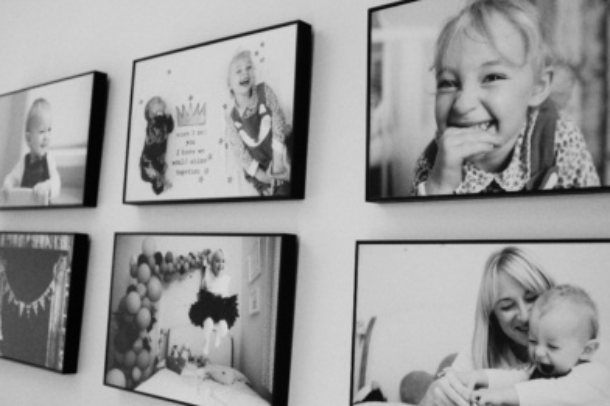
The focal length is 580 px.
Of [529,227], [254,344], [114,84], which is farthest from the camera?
[114,84]

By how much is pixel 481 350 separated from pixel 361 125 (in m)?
0.50

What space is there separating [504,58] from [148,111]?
36.0 inches

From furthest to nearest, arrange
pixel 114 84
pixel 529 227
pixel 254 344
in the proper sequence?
1. pixel 114 84
2. pixel 254 344
3. pixel 529 227

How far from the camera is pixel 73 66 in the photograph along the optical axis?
1.83 metres

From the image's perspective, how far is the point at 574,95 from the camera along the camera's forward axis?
2.91ft

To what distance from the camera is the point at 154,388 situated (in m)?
1.35

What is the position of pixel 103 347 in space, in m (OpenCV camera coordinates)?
(-0.53, 0.38, 1.55)

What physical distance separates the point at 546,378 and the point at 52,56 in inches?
68.8

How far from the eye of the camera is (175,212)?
1455 mm

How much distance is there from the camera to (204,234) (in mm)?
1329

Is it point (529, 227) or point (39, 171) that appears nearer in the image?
point (529, 227)

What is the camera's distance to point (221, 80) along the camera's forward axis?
136cm

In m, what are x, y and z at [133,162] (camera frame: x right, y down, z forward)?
(-0.44, -0.10, 1.51)

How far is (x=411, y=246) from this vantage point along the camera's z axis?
1.03 meters

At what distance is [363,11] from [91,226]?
97cm

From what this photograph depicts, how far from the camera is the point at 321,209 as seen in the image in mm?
1199

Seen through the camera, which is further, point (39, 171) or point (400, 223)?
point (39, 171)

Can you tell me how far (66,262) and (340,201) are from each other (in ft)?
2.91

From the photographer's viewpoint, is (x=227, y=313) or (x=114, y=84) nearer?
(x=227, y=313)

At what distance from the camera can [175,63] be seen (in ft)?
4.82

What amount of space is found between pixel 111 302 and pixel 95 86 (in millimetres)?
614

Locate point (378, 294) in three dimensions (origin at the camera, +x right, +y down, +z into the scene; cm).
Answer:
(14, 17, 105)
